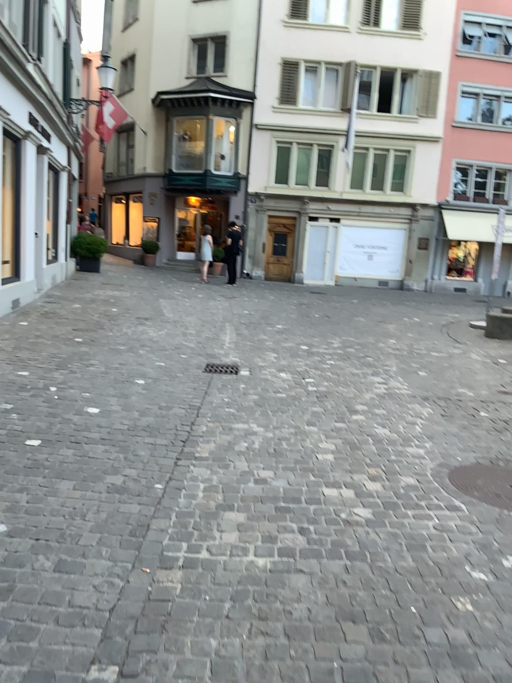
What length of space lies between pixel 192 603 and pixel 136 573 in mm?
289

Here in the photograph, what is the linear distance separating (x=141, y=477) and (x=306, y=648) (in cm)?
151

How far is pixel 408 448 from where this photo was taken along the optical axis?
12.7 ft

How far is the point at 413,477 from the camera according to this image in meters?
3.41

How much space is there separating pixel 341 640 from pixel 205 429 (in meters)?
2.23

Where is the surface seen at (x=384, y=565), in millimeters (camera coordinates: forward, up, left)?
(2436, -990, -552)

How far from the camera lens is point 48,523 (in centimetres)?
259

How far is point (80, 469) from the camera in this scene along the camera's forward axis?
318 centimetres

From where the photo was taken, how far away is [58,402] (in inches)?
168

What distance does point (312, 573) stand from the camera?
235cm

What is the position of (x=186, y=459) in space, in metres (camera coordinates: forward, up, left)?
(3.48, -0.76, 0.42)

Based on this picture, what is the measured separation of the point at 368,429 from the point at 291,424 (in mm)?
573

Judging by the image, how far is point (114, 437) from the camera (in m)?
3.71

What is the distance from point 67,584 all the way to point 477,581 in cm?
165

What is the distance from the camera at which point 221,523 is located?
8.95ft

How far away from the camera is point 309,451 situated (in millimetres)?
3748

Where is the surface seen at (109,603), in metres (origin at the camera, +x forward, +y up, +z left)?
(2.08, -0.98, 0.53)
